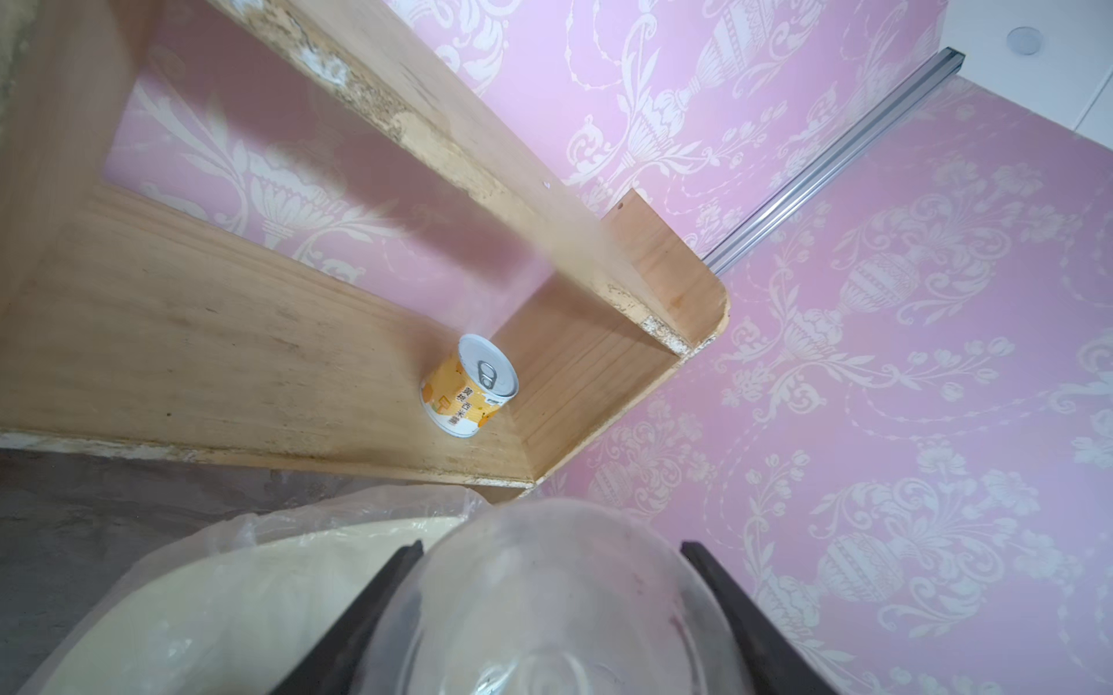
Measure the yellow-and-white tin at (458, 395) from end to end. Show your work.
Real size: about 9.0 cm
Opposite edges: (434, 420), (501, 353)
Size in the image = sqrt((501 - 434)^2 + (420 - 353)^2) = 95 px
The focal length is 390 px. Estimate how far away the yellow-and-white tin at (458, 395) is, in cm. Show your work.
Distance from the camera = focal length * real size / size in the image = 390 * 9.0 / 95 = 36.9 cm
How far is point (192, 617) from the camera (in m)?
0.14
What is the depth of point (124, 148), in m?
0.28
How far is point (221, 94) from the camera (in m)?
0.28
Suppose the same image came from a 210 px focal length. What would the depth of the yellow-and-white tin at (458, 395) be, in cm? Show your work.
Distance from the camera = focal length * real size / size in the image = 210 * 9.0 / 95 = 19.9 cm
